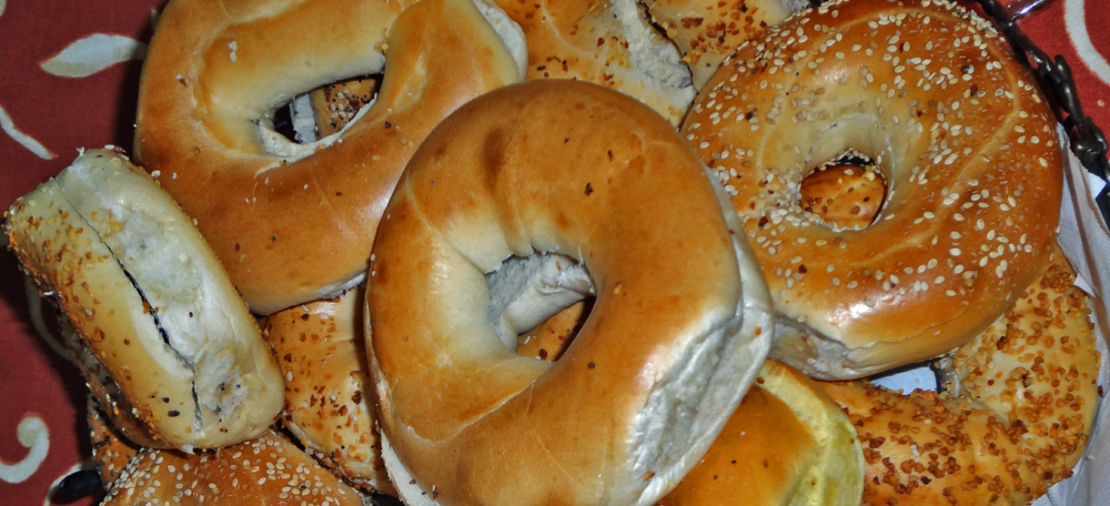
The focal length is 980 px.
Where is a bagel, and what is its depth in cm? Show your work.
Position in the image: (328, 387)
Edge pixels: (306, 305), (360, 487)
Span in pixels = sqrt((360 - 306)^2 + (487 - 305)^2) = 190 px
Actual span: about 5.6 cm
Distance from the camera = focal length * actual span / span in pixels = 980 * 5.6 / 190 = 28.9 cm
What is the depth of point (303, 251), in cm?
26.7
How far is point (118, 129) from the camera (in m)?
0.37
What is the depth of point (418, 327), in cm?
24.3
